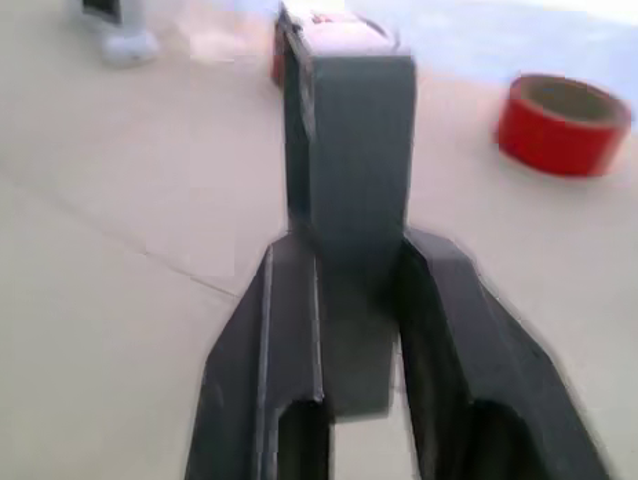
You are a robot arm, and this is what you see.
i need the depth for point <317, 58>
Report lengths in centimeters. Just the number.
7.6
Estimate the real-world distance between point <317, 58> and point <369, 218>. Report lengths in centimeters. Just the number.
2.6
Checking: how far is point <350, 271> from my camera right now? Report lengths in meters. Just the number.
0.088
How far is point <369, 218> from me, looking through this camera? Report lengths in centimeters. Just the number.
8.5
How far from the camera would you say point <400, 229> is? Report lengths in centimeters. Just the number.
8.6
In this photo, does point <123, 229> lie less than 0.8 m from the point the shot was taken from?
Yes.
